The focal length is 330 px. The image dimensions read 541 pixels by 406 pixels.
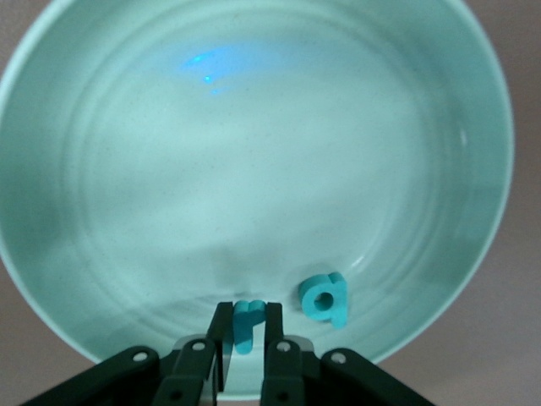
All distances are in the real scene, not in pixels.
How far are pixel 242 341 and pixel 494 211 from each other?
126 millimetres

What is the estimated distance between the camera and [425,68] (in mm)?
123

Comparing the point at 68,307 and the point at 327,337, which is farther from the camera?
the point at 327,337

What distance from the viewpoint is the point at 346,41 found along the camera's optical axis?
120 millimetres

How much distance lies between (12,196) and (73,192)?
19 mm

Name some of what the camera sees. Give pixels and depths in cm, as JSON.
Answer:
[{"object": "green plate", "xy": [254, 127], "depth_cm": 13.2}]

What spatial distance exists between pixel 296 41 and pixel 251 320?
0.118 metres

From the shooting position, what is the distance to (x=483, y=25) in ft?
0.429

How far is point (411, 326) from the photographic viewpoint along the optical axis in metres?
0.168

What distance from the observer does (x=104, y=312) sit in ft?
0.493

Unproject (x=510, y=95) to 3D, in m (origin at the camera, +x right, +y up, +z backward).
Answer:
(0.106, 0.049, -0.145)

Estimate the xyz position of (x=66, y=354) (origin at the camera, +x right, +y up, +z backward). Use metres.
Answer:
(-0.111, -0.081, -0.175)

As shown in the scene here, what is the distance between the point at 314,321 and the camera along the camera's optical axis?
0.179 metres

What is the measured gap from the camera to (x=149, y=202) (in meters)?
0.139

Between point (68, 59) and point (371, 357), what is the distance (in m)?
0.186

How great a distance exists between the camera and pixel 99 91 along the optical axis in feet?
0.370

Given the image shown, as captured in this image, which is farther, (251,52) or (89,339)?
(89,339)

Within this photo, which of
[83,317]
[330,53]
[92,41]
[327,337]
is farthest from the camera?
[327,337]
